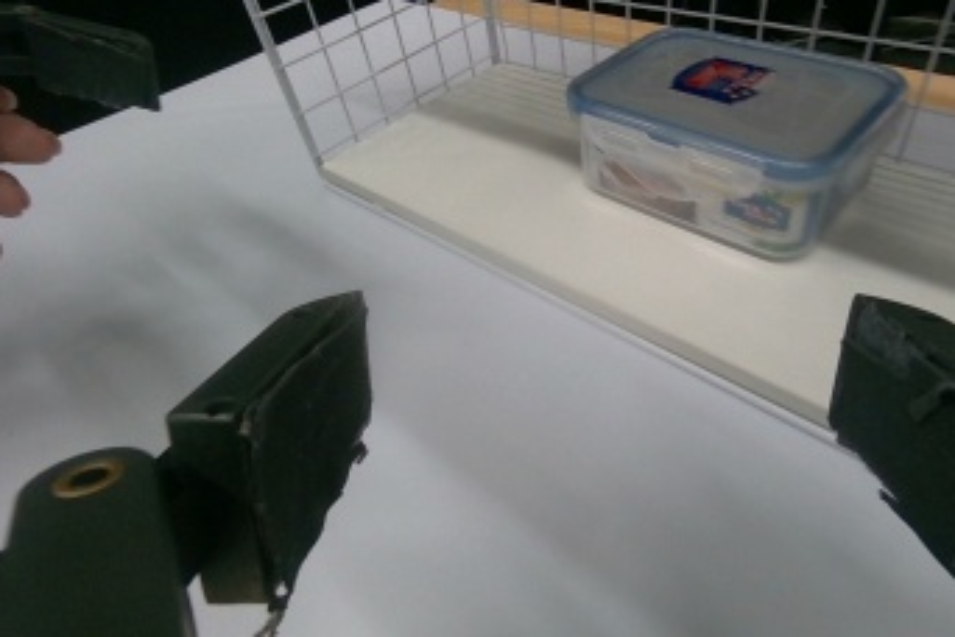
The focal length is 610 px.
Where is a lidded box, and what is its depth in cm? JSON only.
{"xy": [733, 132], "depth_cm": 22.6}
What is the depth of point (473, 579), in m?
0.18
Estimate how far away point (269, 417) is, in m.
0.07
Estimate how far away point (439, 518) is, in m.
0.20
